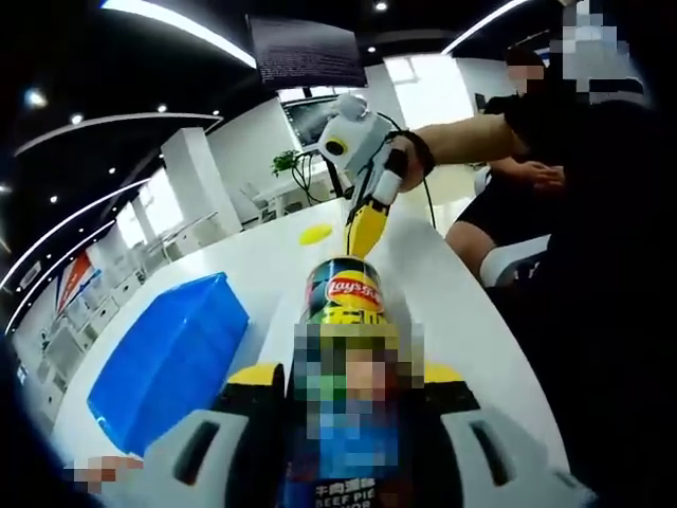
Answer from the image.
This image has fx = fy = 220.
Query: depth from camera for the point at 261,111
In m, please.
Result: 3.79 metres
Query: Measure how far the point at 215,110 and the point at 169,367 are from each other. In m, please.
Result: 5.08 metres
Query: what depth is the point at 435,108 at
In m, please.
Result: 3.58 metres
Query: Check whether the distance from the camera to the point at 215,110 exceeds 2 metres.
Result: yes
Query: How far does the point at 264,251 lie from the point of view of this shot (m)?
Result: 0.48 metres
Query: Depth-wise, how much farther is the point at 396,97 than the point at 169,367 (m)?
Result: 3.45 metres
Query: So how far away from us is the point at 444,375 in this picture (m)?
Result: 0.08 metres
